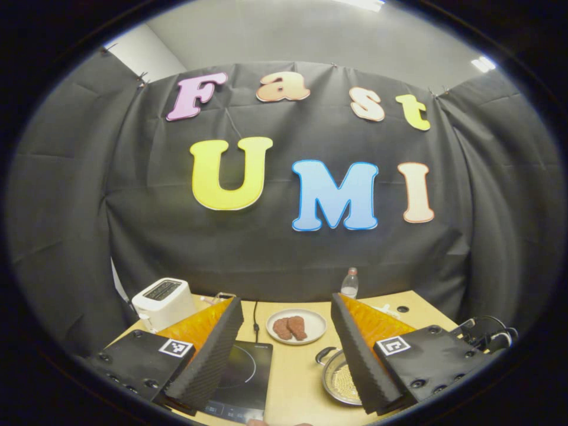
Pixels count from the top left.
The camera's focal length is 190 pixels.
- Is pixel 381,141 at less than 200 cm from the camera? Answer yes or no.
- yes
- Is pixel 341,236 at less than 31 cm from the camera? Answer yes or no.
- no
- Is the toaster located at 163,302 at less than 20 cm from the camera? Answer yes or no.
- no
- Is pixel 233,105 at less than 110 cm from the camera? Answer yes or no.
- yes
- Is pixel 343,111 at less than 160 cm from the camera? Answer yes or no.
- yes
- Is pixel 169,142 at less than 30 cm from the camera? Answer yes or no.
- no
